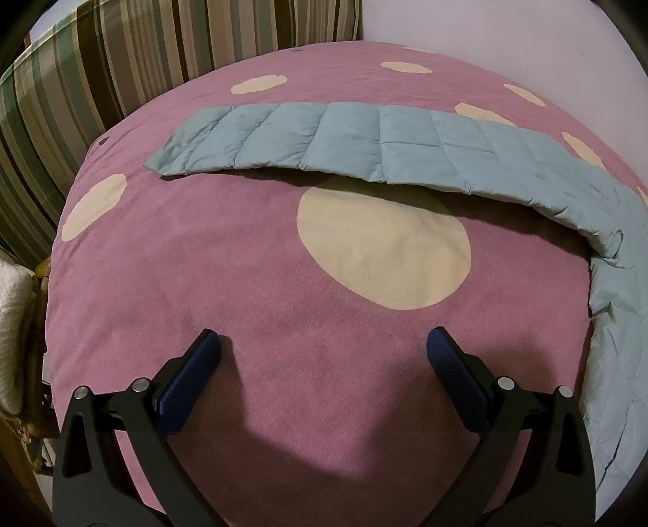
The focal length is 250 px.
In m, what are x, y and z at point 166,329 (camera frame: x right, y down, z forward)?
(-0.080, 0.033, 0.107)

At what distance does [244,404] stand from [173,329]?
5.2 cm

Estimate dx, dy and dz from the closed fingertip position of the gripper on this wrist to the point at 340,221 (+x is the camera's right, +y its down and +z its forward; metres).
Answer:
(0.010, -0.059, 0.009)

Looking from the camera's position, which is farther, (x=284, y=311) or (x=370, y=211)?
(x=370, y=211)

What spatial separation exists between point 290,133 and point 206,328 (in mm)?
157

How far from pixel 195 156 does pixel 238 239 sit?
0.103m

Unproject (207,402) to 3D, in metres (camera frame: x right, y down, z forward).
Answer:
(-0.050, 0.059, 0.088)

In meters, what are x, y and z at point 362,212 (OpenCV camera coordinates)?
(0.023, -0.030, 0.143)

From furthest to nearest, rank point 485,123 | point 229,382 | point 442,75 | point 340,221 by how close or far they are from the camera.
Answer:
point 442,75 > point 485,123 > point 340,221 > point 229,382

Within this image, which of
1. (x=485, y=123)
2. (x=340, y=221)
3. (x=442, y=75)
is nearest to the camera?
(x=340, y=221)

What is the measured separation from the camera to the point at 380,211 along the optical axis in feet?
0.467

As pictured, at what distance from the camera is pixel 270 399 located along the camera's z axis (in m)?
0.090

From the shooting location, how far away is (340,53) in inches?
17.97

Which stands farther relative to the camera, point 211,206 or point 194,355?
point 211,206

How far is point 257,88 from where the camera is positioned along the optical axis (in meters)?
0.312

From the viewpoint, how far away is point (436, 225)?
13.5 centimetres

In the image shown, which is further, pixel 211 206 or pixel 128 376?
pixel 211 206

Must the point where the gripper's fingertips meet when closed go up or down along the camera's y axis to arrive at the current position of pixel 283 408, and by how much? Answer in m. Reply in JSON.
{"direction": "down", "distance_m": 0.023}

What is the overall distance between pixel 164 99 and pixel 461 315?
0.643 metres

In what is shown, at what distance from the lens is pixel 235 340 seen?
0.104m

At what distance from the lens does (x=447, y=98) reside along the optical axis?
0.862ft

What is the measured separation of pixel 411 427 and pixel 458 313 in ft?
0.184

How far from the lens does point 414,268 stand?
12.0 cm

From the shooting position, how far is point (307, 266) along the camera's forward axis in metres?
0.124

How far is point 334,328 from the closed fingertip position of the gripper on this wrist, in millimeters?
26

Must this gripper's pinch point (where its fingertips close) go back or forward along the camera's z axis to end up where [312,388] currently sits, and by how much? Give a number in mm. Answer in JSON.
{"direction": "back", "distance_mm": 39}

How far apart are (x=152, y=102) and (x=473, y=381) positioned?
0.720 metres
